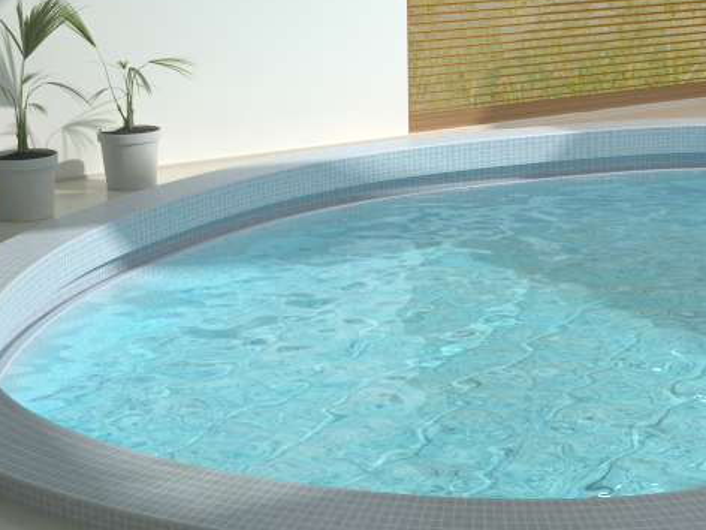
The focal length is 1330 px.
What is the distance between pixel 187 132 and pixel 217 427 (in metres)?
4.32

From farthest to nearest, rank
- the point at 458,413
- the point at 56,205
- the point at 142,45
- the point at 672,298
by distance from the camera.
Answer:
the point at 142,45 → the point at 56,205 → the point at 672,298 → the point at 458,413

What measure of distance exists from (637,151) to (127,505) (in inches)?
272

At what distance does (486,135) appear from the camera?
380 inches

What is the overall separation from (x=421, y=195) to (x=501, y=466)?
468 cm

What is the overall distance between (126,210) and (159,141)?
67.1 inches

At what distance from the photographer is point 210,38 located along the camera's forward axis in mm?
9086

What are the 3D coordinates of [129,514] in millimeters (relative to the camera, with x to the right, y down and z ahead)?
(-615, 683, 3663)

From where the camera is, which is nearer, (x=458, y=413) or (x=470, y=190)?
(x=458, y=413)

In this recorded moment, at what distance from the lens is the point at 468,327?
6345 mm

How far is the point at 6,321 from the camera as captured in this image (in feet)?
19.3

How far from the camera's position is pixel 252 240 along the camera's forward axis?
26.6ft

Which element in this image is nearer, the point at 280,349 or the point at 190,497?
the point at 190,497

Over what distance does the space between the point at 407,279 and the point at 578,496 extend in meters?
2.79

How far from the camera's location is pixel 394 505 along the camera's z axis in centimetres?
369

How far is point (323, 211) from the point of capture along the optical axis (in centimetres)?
885

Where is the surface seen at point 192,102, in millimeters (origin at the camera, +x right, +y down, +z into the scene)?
(-1115, -1125, 9113)

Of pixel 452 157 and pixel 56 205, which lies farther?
pixel 452 157

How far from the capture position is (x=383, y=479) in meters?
4.67

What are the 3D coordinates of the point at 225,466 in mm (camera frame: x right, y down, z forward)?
(-462, 722, 4803)

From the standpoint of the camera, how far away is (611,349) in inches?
236

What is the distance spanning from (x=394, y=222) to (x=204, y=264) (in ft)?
4.85

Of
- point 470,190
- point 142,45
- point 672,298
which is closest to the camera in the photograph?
point 672,298
